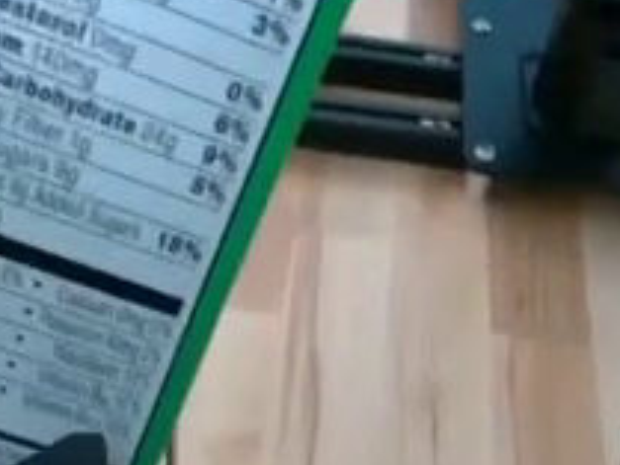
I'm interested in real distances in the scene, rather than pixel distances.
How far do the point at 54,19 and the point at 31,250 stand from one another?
1.00 inches

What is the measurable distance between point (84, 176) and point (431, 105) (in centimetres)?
42.0

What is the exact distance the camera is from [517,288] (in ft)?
1.405

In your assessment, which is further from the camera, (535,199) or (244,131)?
(535,199)

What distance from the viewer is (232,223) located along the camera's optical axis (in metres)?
0.101

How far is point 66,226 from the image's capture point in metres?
0.103

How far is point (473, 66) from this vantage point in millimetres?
499

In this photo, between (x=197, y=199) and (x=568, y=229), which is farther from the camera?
(x=568, y=229)

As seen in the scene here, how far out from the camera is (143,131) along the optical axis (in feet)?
0.323

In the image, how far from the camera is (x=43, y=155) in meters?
0.101

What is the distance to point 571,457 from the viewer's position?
36.7 centimetres

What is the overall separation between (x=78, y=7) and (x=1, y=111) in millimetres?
14

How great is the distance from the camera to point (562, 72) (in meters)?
0.456

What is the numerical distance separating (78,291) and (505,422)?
11.72 inches

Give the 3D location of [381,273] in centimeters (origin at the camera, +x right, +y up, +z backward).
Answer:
(3.1, -1.9, -42.7)

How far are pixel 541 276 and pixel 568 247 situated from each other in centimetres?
2.5

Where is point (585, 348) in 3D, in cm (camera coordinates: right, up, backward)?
(11.6, -4.9, -40.8)

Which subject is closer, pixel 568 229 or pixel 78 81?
pixel 78 81

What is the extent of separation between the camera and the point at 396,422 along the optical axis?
1.219 feet

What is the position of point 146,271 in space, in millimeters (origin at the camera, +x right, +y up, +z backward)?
(-18, -4, -104)

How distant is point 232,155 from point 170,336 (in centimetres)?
2.2
